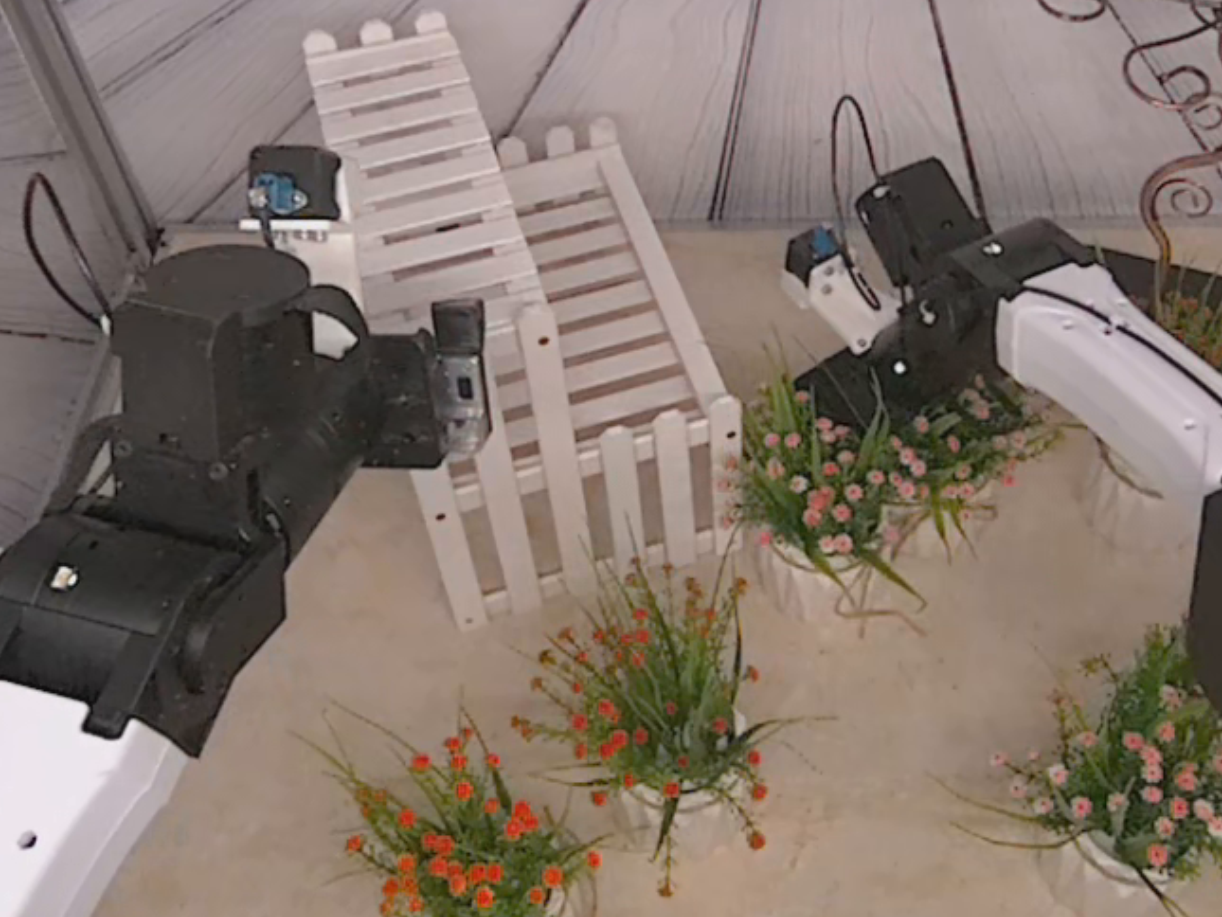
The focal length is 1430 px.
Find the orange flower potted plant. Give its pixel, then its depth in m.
(463, 876), 0.722 m
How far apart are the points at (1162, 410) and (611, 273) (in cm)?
46.3
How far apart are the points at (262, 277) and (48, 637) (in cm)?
14.0
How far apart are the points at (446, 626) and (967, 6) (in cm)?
60.3
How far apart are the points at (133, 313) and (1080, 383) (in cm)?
44.9
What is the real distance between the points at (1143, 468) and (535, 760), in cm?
35.2
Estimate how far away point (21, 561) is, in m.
0.475
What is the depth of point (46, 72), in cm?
110.5
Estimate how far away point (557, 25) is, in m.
1.116
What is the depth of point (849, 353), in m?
0.938
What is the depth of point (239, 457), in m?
0.498
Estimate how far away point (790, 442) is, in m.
0.905
